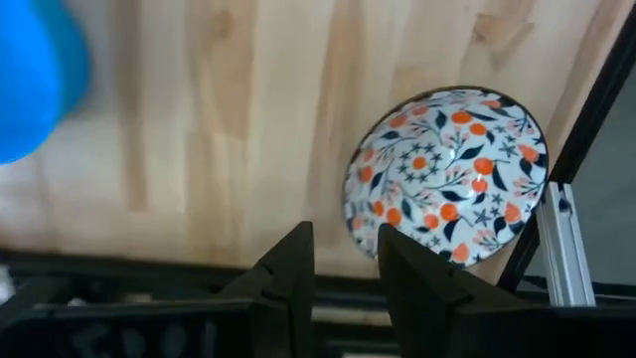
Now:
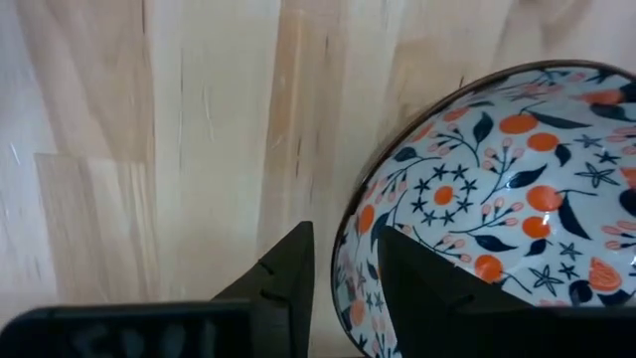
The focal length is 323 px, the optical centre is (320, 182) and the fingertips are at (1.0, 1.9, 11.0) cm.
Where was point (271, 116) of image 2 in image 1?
[318, 110]
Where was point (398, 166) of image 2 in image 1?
[388, 142]
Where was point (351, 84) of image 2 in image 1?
[367, 90]
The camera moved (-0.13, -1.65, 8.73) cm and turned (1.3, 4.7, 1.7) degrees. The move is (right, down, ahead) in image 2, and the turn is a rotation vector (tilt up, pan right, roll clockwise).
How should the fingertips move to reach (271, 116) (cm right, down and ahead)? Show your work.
In image 1: (318, 110)
Lens distortion: small, but the point shifts too little to triangulate reliably
Depth ≈ 13.0 cm
Right of the camera = (x − centre x) × depth ÷ focal length = (271 − 320) × 13.0 ÷ 323 = -2.0 cm
Down from the camera = (y − centre y) × depth ÷ focal length = (116 − 182) × 13.0 ÷ 323 = -2.7 cm
Offset = (right, down, depth) − fingertips = (-2.0, -2.7, 13.0) − (1.0, 1.9, 11.0) = (-3.0, -4.6, 2.0) cm
Between the fingers? no
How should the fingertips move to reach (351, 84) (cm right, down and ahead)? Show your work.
In image 1: (367, 90)
Lens distortion: small
Without the rotation = (367, 90) rotated by (-1.3, -4.7, -1.7) degrees = (337, 98)
Parallax in x = 337 − 351 = -14 px
Pixels from centre = 337 − 320 = 17 px
Depth = (focal length × move right − pixels from centre × move ahead) ÷ parallax = (323 × (-0.13) − 17 × 8.73) ÷ (-14) = (-41.99 − 148.41) ÷ (-14) = -190.4 ÷ (-14) = 13.6 cm
Right of the camera = (x − centre x) × depth ÷ focal length = (351 − 320) × 13.6 ÷ 323 = 1.3 cm
Down from the camera = (y − centre y) × depth ÷ focal length = (84 − 182) × 13.6 ÷ 323 = -4.1 cm
Offset = (right, down, depth) − fingertips = (1.3, -4.1, 13.6) − (1.0, 1.9, 11.0) = (0.3, -6.0, 2.6) cm
Between the fingers? no
